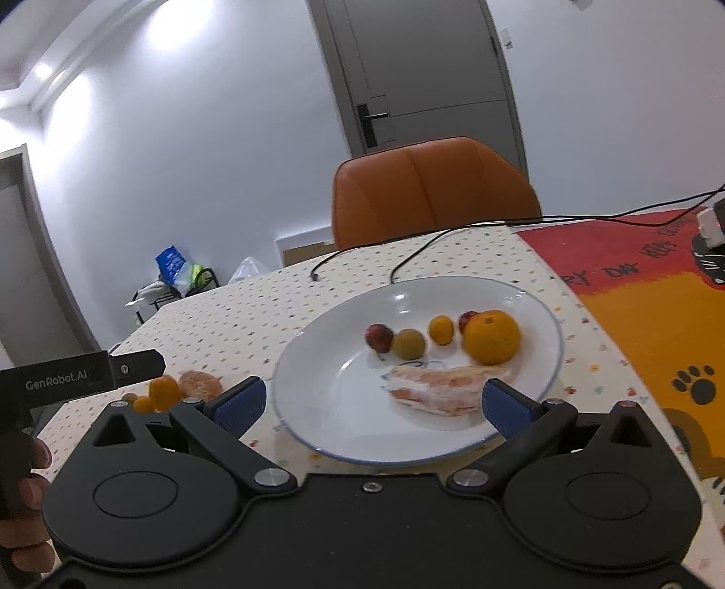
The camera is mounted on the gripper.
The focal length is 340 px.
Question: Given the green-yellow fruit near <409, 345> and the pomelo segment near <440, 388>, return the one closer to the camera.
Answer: It's the pomelo segment.

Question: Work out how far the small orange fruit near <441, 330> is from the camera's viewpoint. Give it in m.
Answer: I'd say 0.273 metres.

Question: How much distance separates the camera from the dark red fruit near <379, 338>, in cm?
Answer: The camera is 28.1 centimetres from the dark red fruit near <379, 338>.

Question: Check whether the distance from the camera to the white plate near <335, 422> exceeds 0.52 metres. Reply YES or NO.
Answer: NO

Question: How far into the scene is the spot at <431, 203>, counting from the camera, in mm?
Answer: I'd estimate 734 millimetres.

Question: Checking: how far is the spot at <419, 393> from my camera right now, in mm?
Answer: It's about 212 millimetres away.

